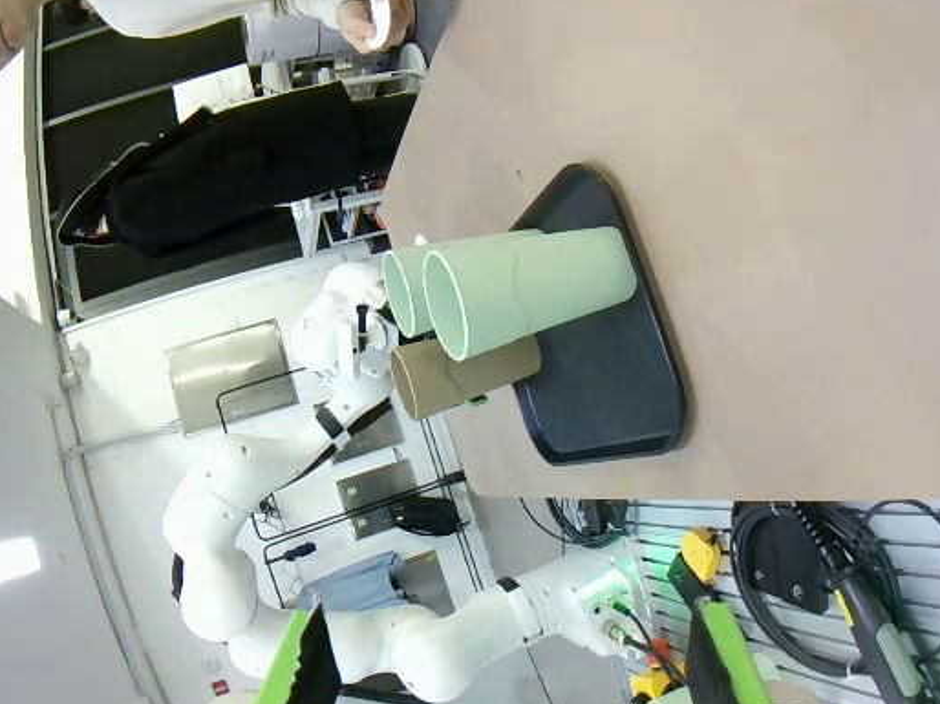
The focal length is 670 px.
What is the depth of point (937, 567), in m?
0.48
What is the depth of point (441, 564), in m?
4.22
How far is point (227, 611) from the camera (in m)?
0.81
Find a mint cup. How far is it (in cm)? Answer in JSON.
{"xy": [491, 291], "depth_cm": 46.9}
